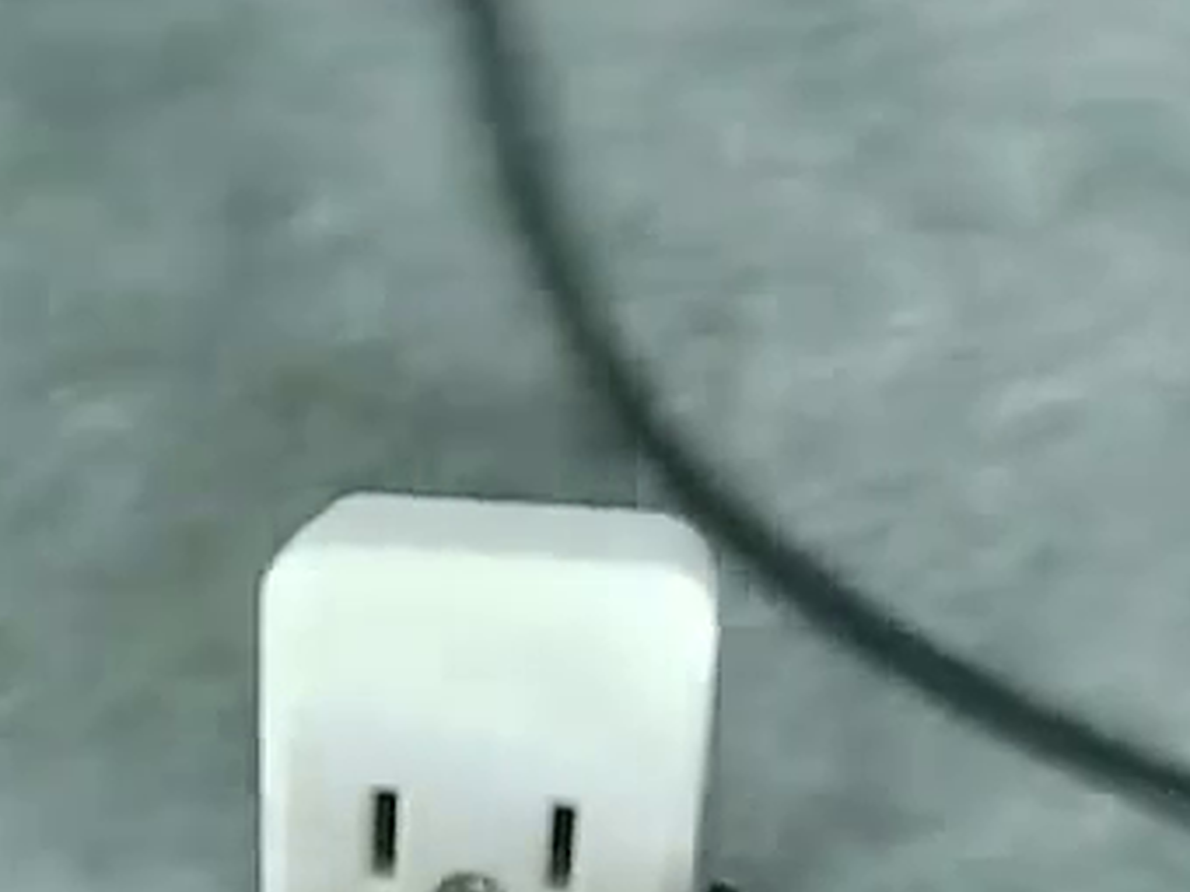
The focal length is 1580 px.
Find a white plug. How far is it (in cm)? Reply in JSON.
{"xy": [484, 666], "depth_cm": 10.7}
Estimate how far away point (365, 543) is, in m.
0.108
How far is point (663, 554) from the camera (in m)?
0.106
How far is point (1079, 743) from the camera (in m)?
0.128
